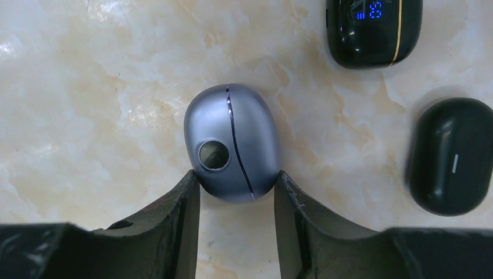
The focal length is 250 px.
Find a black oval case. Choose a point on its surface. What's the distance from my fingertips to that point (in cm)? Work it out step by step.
Where the fingertips would meet: at (239, 176), depth ~ 14.9 cm
Black oval case: at (450, 165), depth ~ 13.0 cm
Ahead = object depth - fingertip depth = 13.0 - 14.9 = -1.9 cm
Right of the fingertips ~ 11.1 cm
Down from the fingertips ~ -0.8 cm
Total distance = sqrt(ahead**2 + right**2 + down**2) = sqrt((-1.9)**2 + 11.1**2 + (-0.8)**2) = 11.3 cm
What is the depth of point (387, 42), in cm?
12.0
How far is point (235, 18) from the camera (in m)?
0.139
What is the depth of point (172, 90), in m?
0.145
